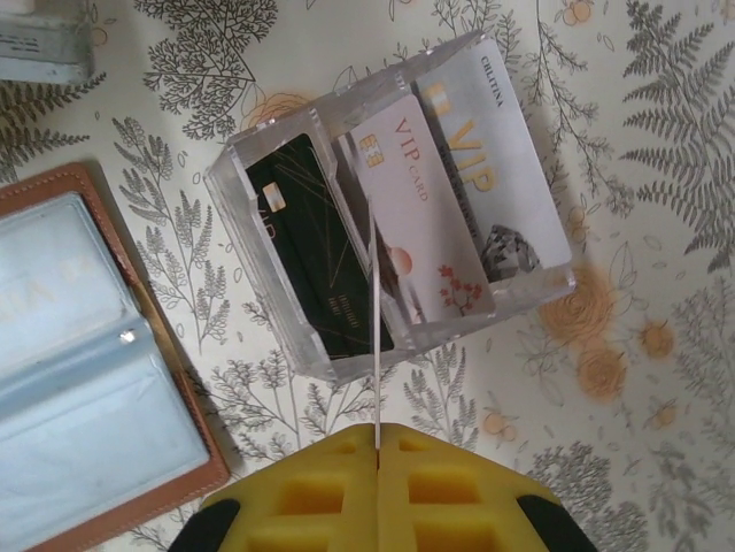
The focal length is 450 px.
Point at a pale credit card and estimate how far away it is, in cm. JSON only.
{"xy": [392, 152], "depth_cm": 17.1}
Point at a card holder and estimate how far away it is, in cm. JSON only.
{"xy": [108, 445], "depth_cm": 19.4}
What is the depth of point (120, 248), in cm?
20.0
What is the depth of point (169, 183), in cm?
20.3
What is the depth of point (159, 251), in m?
0.204
